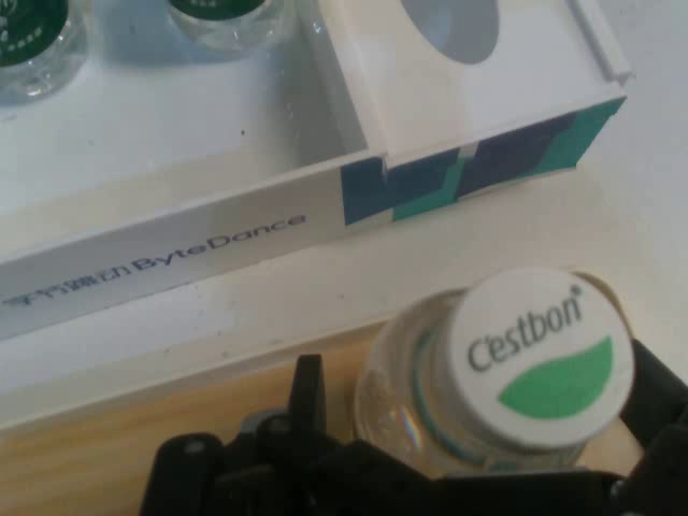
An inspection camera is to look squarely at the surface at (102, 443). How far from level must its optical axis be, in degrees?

89

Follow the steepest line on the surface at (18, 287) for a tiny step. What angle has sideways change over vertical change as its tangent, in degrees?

1

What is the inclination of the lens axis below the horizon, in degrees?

72

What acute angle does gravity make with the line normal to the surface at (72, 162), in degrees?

1

